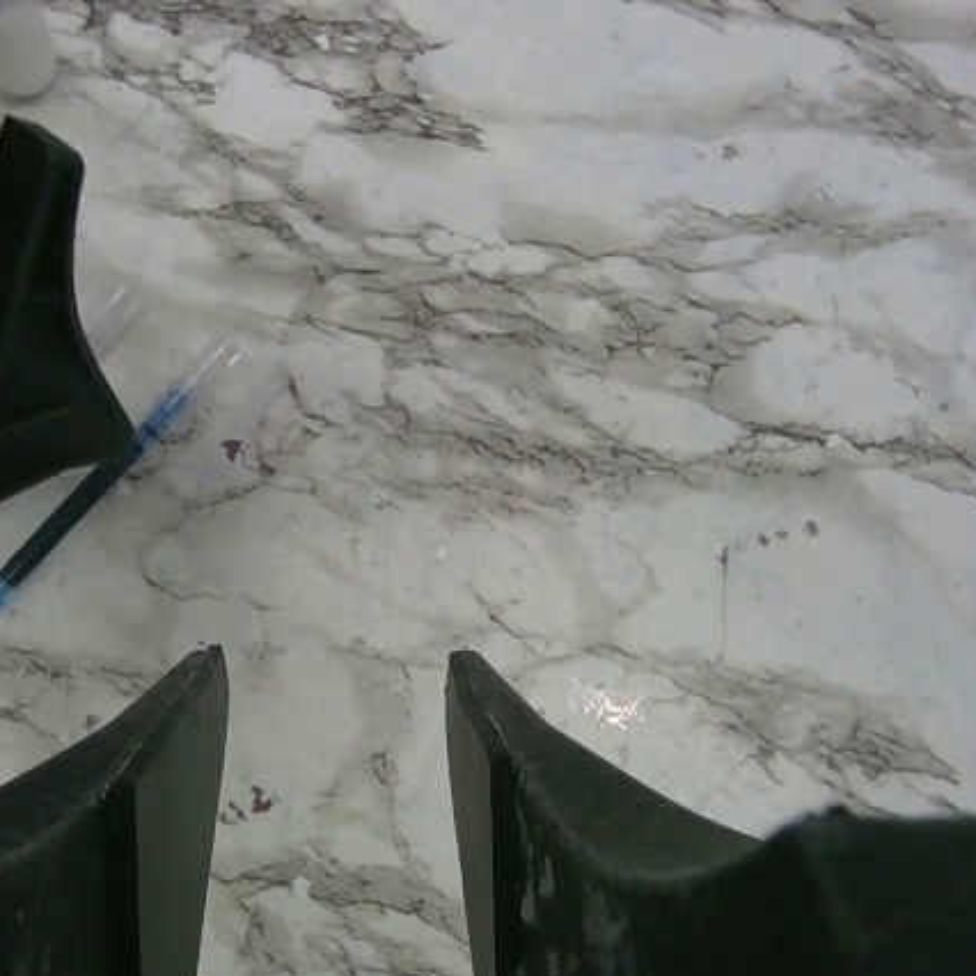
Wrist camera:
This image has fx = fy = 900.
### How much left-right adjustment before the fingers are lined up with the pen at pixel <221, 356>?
left: 5.3 cm

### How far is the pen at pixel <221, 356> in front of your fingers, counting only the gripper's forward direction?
approx. 21.3 cm

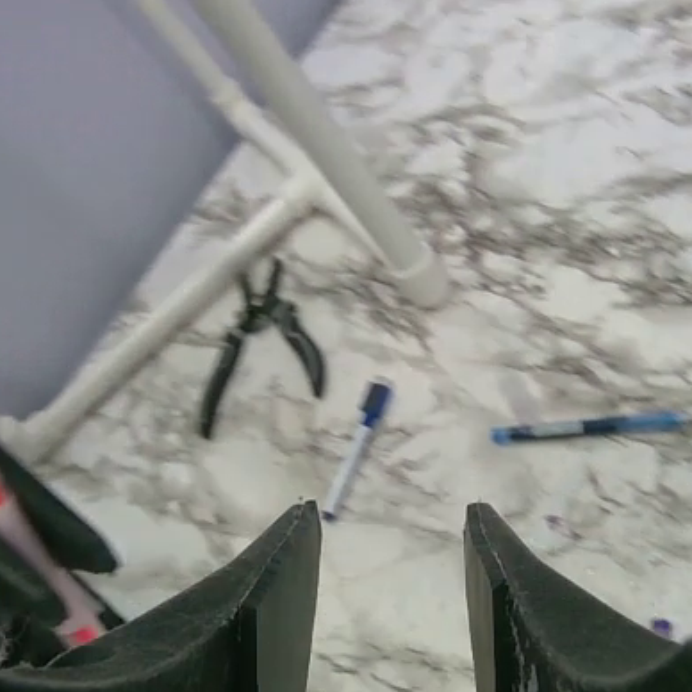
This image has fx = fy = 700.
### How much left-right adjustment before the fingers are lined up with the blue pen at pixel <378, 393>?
left: 2.0 cm

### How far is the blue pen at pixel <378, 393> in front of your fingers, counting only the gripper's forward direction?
approx. 26.3 cm

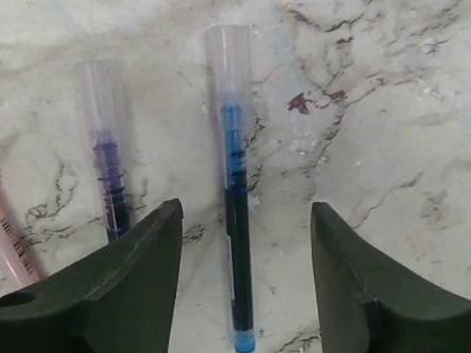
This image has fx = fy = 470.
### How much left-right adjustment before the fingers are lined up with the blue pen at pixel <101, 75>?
left: 5.6 cm

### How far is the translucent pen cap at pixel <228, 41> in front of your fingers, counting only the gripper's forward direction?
approx. 7.0 cm

